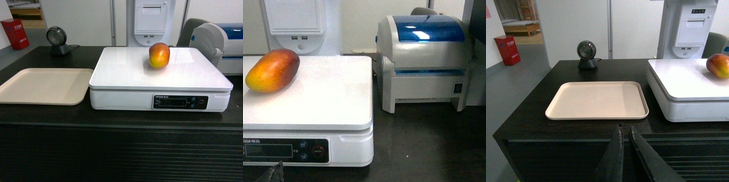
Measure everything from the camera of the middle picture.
What width must the gripper clear to close on the dark red mango near column 273, row 70? I need it in millimetres. Tell me briefly.
The dark red mango near column 273, row 70: about 59 mm.
Looking at this photo, what's the depth of the dark red mango near column 273, row 70? I need it in millimetres. Tell me briefly.
About 420 mm from the camera.
